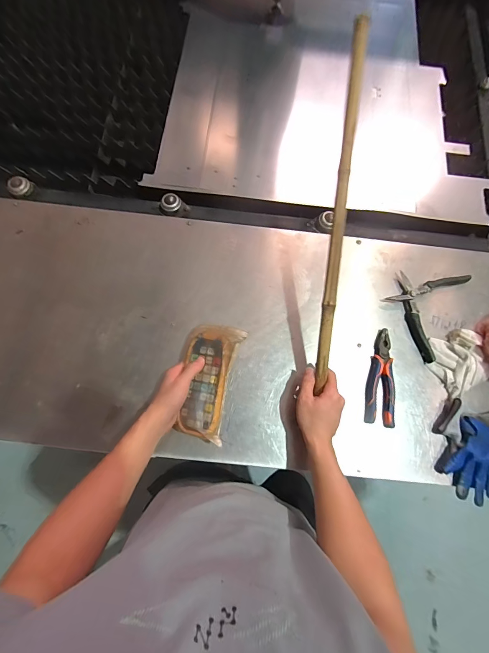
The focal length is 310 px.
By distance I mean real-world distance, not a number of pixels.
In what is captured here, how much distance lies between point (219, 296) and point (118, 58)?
696mm

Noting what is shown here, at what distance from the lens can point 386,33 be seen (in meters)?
0.85

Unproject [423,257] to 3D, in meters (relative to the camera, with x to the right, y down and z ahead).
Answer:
(0.401, -0.155, 0.707)

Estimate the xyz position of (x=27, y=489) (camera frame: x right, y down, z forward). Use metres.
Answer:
(-0.889, 0.668, 1.290)

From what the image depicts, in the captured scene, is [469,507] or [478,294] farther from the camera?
[469,507]

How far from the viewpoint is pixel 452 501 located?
1.30 meters

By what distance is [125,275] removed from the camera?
66.9 cm

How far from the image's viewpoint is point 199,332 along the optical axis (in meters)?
0.59

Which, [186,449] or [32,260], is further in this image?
[32,260]

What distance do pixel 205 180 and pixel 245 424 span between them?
1.835ft

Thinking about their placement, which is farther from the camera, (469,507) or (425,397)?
(469,507)

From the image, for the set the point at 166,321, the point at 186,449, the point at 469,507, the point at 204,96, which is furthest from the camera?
the point at 469,507

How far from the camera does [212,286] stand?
68.3 centimetres

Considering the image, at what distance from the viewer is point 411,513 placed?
51.87 inches

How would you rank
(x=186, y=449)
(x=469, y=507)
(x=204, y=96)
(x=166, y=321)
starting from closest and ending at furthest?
(x=186, y=449) → (x=166, y=321) → (x=204, y=96) → (x=469, y=507)

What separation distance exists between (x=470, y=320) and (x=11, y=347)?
96.0cm

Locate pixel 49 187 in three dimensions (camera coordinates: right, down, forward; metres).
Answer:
(-0.454, -0.323, 0.734)

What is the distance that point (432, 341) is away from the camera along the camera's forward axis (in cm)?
66.0

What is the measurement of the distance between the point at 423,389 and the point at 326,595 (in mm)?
460

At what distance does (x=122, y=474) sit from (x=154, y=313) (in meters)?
0.31

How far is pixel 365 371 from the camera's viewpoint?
2.126 ft

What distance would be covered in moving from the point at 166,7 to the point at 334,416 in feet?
3.70

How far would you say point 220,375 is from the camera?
1.830 feet
